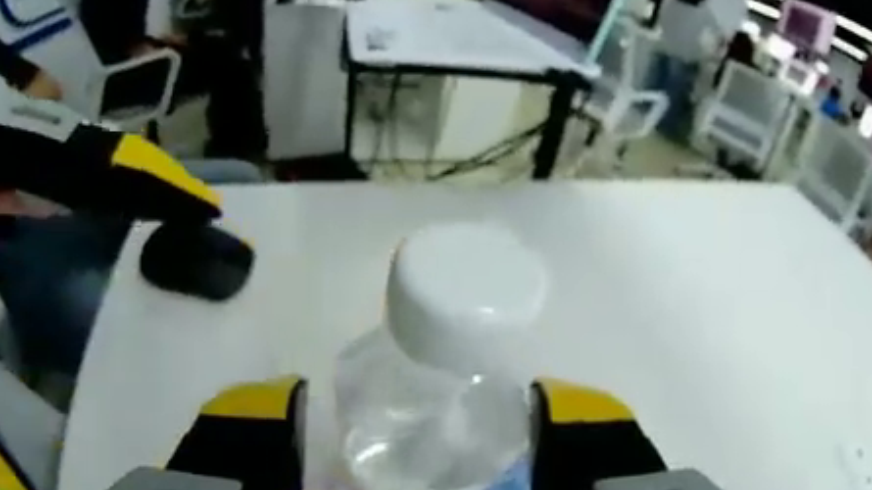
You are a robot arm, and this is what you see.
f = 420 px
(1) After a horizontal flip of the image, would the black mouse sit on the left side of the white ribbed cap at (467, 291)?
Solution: No
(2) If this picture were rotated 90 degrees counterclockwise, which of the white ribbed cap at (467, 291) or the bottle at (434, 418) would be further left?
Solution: The white ribbed cap
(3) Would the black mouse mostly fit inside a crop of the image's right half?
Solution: No
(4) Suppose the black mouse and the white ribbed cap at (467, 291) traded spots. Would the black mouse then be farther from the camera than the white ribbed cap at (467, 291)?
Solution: No
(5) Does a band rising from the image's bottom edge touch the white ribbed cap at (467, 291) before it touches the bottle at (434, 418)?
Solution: No
